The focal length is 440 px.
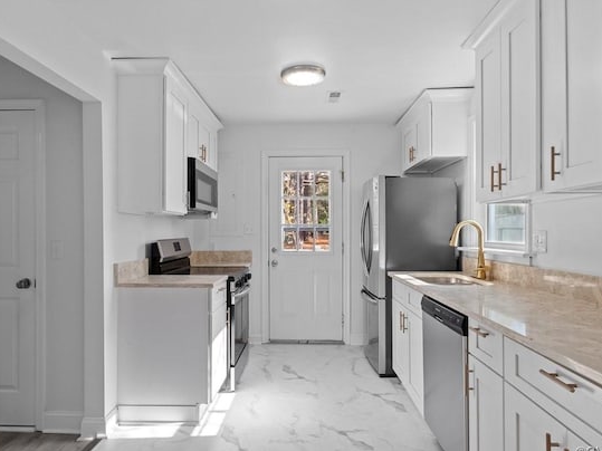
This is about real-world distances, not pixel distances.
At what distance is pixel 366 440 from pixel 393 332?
1150mm

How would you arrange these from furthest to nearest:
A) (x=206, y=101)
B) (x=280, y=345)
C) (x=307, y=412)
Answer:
(x=280, y=345)
(x=206, y=101)
(x=307, y=412)

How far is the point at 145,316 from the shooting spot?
2803 millimetres

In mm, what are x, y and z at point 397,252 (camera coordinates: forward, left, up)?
(3629, -783, -224)

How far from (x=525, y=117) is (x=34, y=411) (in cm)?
317

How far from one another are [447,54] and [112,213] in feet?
7.65

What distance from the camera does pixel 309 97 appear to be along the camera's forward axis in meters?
3.72

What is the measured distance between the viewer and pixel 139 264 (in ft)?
10.2

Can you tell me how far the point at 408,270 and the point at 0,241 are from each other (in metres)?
2.92

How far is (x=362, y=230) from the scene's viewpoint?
13.5 feet

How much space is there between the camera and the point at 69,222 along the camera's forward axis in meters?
2.66

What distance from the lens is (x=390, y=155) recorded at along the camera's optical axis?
186 inches

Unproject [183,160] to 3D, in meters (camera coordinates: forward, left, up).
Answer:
(3.27, 0.88, 0.49)

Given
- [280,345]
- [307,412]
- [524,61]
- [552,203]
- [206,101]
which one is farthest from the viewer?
[280,345]

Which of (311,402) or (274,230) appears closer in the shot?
(311,402)

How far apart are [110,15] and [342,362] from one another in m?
3.27

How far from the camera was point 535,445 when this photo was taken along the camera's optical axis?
1.39 meters

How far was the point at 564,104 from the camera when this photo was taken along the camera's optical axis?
1718 millimetres

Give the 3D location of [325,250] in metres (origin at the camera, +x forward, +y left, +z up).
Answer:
(4.79, -0.26, -0.27)

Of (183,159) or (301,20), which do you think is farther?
(183,159)

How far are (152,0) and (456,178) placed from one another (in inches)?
111

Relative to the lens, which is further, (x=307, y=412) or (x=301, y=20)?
(x=307, y=412)

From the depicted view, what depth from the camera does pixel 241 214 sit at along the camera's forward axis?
4.76 metres
